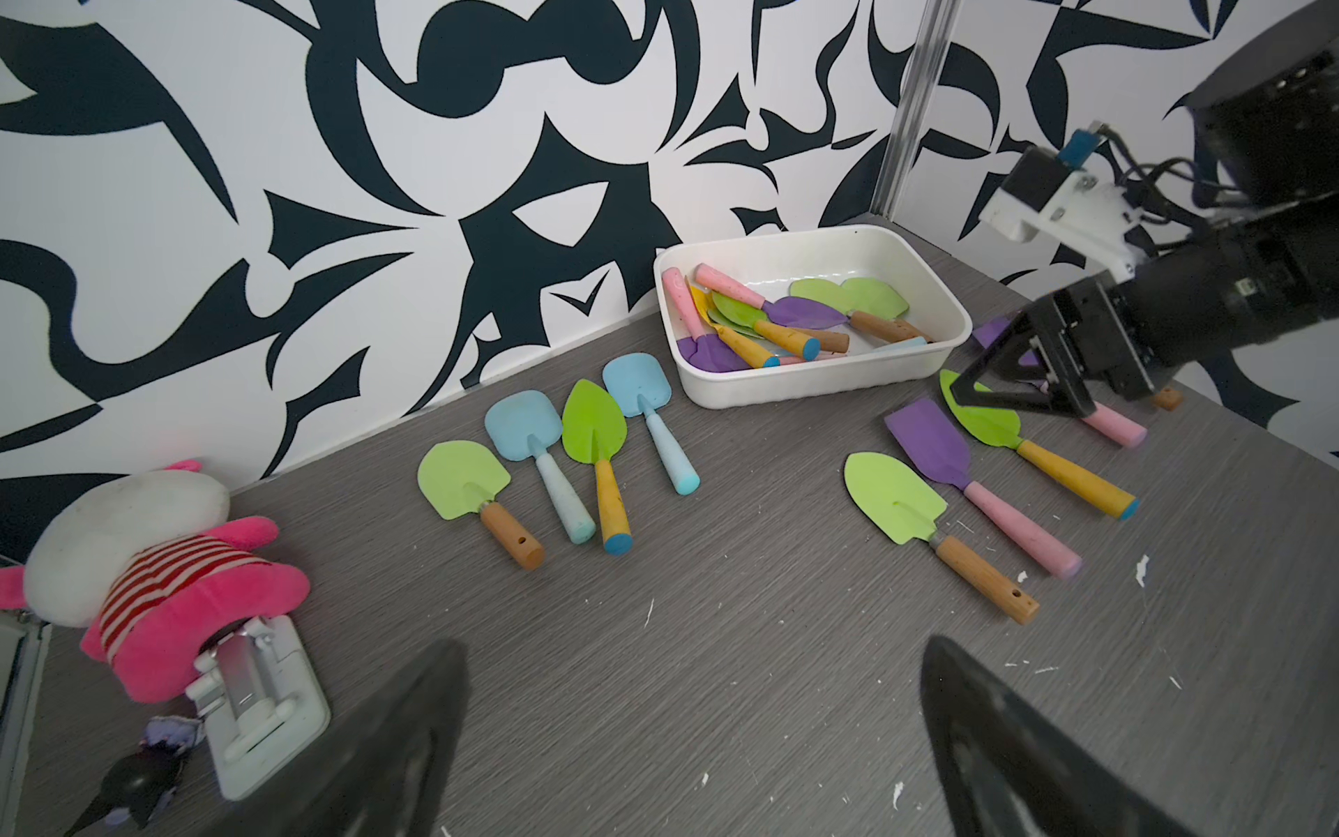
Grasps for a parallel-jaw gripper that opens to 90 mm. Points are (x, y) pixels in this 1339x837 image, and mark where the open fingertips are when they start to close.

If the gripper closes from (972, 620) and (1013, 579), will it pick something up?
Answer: Yes

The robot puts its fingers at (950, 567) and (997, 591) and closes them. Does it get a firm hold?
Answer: No

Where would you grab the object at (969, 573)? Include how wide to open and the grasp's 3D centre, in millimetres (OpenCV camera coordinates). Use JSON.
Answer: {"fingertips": [[954, 604], [971, 536]], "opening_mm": 71, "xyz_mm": [253, 140, 423]}

